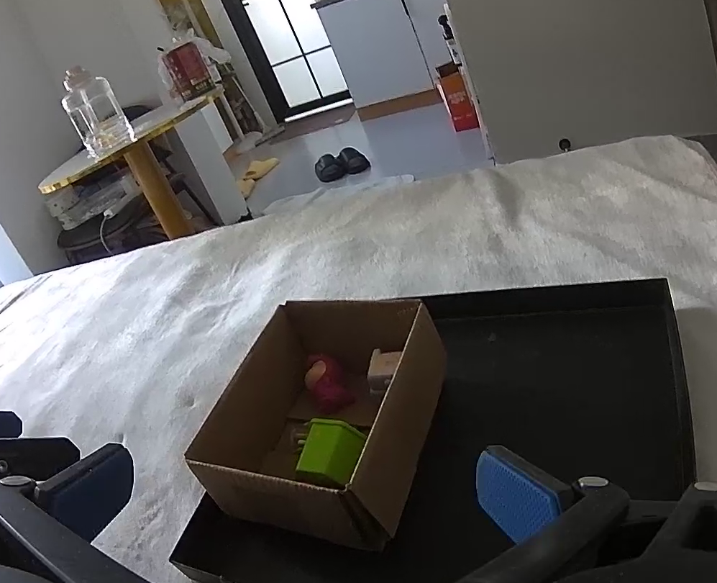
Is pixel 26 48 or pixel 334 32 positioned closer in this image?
pixel 26 48

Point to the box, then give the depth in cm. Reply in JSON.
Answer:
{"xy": [389, 413], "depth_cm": 39.3}

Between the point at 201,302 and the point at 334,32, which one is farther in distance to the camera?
the point at 334,32

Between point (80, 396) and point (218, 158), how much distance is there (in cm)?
170.9

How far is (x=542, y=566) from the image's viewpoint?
0.06 m

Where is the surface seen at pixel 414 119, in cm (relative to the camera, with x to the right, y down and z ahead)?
(31.7, -93.6, 280.9)

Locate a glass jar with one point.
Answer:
(94, 118)

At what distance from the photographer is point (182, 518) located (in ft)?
1.56

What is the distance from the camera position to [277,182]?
271.8cm

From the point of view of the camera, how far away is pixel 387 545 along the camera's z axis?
391mm

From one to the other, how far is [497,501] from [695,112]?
1.95 metres

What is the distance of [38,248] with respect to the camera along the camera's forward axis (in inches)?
70.03

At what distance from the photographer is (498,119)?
174.5cm

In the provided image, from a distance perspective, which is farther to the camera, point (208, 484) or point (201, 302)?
point (201, 302)

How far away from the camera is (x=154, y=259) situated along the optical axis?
111.0 cm

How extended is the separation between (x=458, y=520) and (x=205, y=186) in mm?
1963

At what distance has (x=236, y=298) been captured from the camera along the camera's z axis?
2.741ft

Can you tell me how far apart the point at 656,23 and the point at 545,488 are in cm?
185.9

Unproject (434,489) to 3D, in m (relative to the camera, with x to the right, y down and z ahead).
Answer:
(0.066, 0.164, 0.425)
